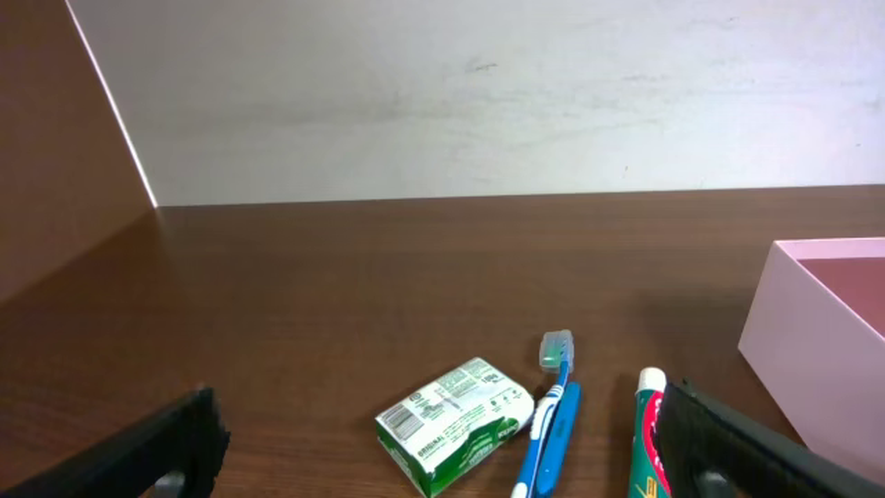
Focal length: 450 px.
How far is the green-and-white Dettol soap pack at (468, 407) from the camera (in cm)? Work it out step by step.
Real size ≈ 8.4 cm
Opposite edges: (398, 462), (507, 377)
Size in the image = sqrt((507 - 398)^2 + (462 - 377)^2) = 138 px
Distance = focal length * real size / size in the image = 450 * 8.4 / 138 = 27.4 cm
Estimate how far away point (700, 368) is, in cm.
32.2
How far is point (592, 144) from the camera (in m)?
0.579
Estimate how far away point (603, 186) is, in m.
0.604
